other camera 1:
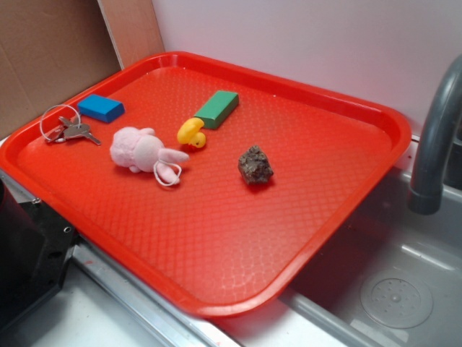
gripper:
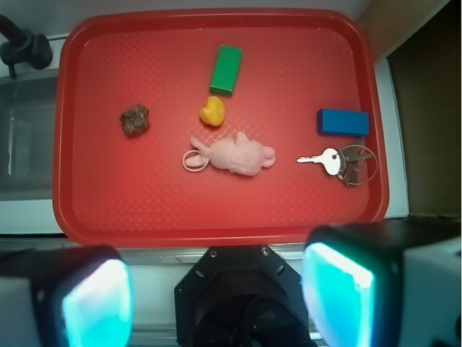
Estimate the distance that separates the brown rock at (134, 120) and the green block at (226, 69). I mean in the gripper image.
13.4 centimeters
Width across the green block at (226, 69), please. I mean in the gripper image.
3.1 centimeters
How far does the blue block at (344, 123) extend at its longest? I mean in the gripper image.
6.5 centimeters
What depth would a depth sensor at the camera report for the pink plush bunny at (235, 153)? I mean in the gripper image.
28.1 centimeters
